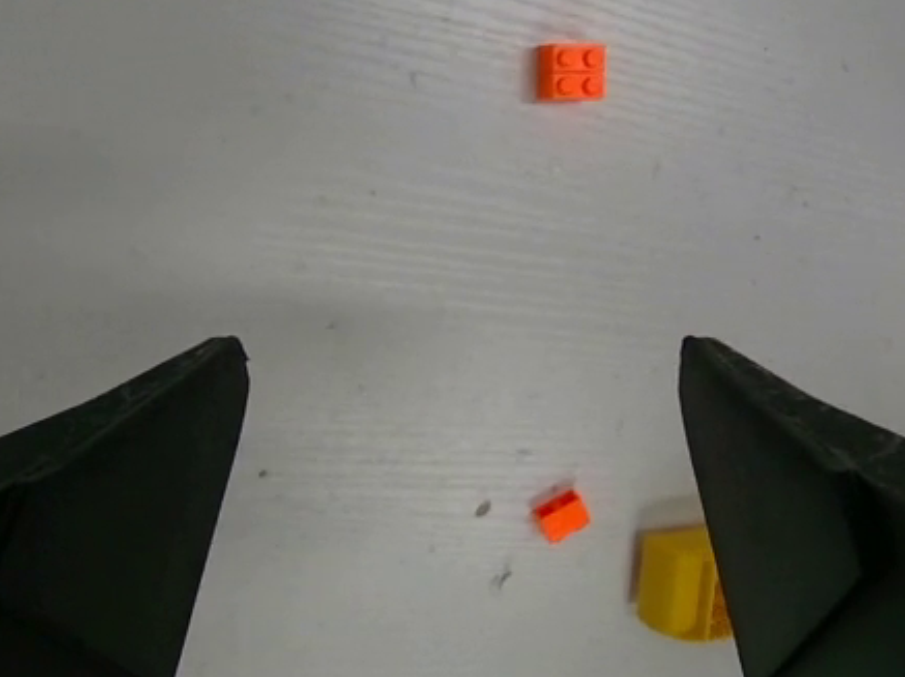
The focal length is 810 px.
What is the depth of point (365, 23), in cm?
22.1
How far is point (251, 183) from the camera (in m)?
0.220
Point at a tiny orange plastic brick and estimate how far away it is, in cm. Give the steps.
Pixel: (572, 69)
Edges: (539, 72), (603, 72)
Size in pixels = 603 - 539 = 64 px
Real size ≈ 1.8 cm
Depth = focal length * real size / size in pixels = 810 * 1.8 / 64 = 22.8 cm
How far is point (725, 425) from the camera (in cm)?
12.1
